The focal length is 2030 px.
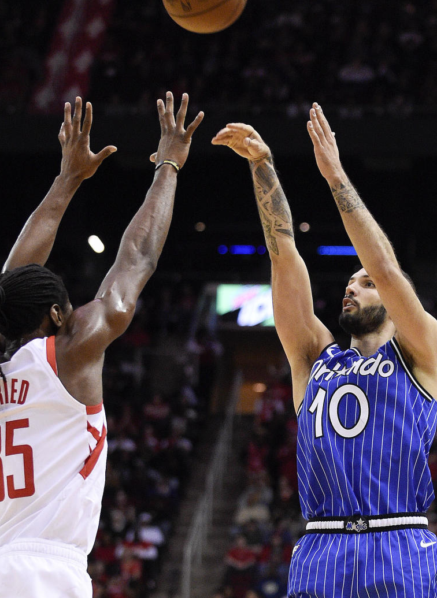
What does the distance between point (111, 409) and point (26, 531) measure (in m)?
29.0

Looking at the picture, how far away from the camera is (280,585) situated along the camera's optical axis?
2566 centimetres

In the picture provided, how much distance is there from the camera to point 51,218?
8.07 metres

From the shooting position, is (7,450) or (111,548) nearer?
(7,450)

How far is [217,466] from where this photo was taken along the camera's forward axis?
35.3m

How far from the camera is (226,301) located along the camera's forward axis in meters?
43.5

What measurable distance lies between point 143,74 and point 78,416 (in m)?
29.1

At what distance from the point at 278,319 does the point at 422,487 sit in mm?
1357

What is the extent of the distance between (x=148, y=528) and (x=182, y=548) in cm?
230

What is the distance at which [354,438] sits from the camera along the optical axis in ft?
24.9

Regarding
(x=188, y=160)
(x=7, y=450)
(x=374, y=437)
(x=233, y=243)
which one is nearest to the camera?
(x=7, y=450)

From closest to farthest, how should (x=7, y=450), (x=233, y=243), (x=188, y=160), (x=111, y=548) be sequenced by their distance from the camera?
1. (x=7, y=450)
2. (x=111, y=548)
3. (x=188, y=160)
4. (x=233, y=243)

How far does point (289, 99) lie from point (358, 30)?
199 cm

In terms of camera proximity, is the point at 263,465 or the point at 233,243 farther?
the point at 233,243

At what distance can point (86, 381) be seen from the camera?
6408mm

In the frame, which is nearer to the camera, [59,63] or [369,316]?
[369,316]

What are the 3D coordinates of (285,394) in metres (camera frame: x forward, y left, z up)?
(34.32, -1.14, -1.61)

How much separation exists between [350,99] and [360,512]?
26.5 m

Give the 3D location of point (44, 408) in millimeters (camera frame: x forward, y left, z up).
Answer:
(6375, 547, -344)

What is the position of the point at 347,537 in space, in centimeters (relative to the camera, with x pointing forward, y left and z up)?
(738, -47, -87)

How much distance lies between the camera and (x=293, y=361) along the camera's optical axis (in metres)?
8.57

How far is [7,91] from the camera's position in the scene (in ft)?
114

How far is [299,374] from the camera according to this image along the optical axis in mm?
8479
